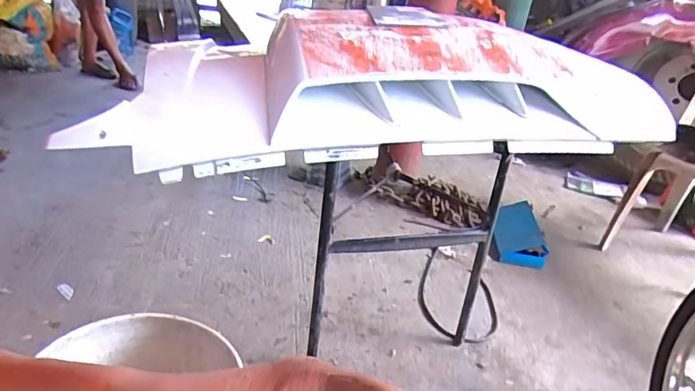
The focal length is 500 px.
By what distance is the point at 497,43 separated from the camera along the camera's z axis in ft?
2.892

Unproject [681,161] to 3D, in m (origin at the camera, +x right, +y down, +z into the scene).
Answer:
(1.111, -0.114, 1.690)

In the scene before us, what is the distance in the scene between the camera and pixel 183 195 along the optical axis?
5.666 ft

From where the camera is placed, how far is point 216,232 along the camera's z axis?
5.178 feet

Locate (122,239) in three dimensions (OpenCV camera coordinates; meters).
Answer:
(-0.674, 0.131, 1.481)

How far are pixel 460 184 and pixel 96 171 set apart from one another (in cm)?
136.0

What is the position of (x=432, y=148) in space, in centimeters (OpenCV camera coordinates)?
(14.3, -8.0, 84.6)

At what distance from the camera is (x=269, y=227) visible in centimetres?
164.2

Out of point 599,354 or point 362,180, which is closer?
point 599,354

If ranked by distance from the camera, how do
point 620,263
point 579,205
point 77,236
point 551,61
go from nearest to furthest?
point 551,61 < point 77,236 < point 620,263 < point 579,205

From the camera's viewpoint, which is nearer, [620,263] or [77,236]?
[77,236]

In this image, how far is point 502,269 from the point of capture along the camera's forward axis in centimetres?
169.6

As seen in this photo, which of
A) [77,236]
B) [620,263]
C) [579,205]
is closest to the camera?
[77,236]

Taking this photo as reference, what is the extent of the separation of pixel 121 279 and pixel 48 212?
15.95 inches

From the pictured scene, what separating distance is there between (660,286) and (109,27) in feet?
8.722

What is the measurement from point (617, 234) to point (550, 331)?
772mm

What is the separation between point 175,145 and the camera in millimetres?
724

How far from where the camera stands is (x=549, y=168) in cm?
244.4

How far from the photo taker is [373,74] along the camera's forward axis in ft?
2.508

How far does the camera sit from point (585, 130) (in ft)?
3.062

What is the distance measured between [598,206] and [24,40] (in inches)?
109.00

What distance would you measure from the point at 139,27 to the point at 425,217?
1.880m

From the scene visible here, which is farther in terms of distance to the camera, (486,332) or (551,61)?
(486,332)
